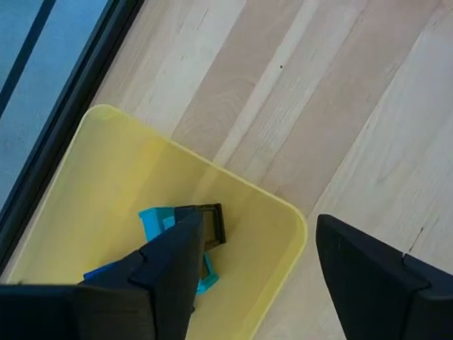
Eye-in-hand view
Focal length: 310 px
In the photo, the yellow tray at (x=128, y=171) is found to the left of the gripper.
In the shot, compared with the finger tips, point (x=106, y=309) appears lower.
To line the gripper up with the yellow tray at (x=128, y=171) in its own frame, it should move 110 millimetres left and 44 millimetres down.
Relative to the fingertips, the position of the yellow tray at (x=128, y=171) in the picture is higher.
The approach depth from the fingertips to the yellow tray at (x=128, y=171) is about 181 millimetres.
